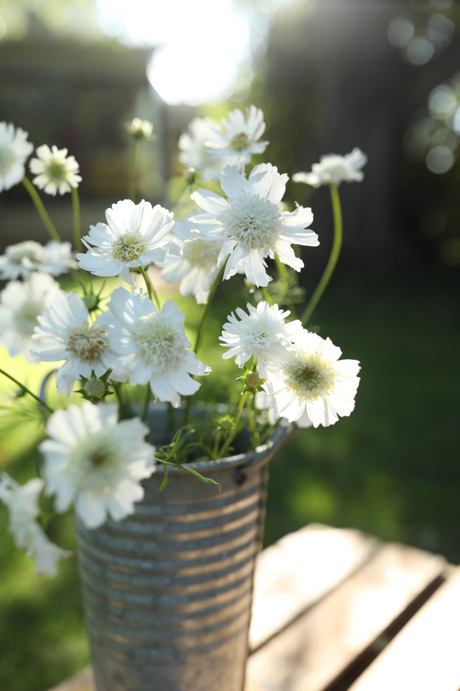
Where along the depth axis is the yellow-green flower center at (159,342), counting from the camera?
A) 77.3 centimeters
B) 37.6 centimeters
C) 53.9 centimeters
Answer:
C
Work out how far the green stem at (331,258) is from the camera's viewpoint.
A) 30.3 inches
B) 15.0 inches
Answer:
A
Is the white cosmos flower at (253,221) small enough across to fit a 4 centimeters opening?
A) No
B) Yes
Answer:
A
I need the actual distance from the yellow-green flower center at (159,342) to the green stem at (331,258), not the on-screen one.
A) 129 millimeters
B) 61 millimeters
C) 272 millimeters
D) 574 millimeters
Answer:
C
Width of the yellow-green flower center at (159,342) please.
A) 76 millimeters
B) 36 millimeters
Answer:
B
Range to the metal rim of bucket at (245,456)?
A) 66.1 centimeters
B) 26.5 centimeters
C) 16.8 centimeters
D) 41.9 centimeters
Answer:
A
